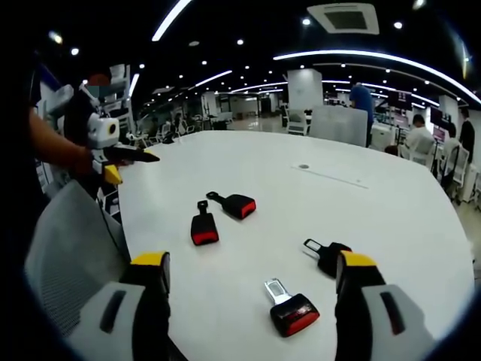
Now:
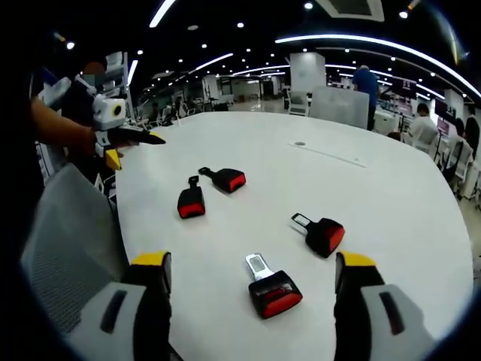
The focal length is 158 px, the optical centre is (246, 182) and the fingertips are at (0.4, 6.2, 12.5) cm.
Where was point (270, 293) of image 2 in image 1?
[292, 315]
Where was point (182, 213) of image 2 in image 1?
[195, 240]
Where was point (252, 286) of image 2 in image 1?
[273, 310]
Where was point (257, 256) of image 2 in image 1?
[275, 282]
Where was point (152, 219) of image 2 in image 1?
[162, 242]
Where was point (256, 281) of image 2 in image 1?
[277, 305]
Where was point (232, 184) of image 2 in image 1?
[243, 211]
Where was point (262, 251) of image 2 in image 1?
[279, 276]
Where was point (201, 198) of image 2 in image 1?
[213, 225]
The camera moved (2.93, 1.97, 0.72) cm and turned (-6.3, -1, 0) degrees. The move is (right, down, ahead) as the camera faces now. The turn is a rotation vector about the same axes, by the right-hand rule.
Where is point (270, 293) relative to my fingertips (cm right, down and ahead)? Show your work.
Same point in image 1: (292, 315)
Lens distortion: too large to triangulate
Estimated depth ≈ 13.1 cm
Right of the camera ≈ 2.5 cm
Down from the camera ≈ 11.5 cm
From the fingertips = (right, down, depth) − fingertips = (2.5, 11.5, 13.1) − (0.4, 6.2, 12.5) = (2.1, 5.3, 0.6) cm
Between the fingers? no
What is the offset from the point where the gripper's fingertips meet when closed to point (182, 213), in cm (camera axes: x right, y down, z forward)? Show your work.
Same point in image 1: (195, 240)
Lens distortion: small
Without the rotation = (195, 240) rotated by (6.3, 1, 0) degrees = (200, 221)
Disparity in x = 200 − 182 = 18 px
Pixels from centre = 200 − 246 = -46 px
Depth = (focal length × move right − pixels from centre × move ahead) ÷ disparity = (158 × 2.93 − (-46) × 0.72) ÷ 18 = (462.94 − (-33.12)) ÷ 18 = 496.06 ÷ 18 = 27.6 cm
Right of the camera ≈ -12.0 cm
Down from the camera ≈ 5.8 cm
From the fingertips = (right, down, depth) − fingertips = (-12.0, 5.8, 27.6) − (0.4, 6.2, 12.5) = (-12.4, -0.4, 15.1) cm
Between the fingers? no
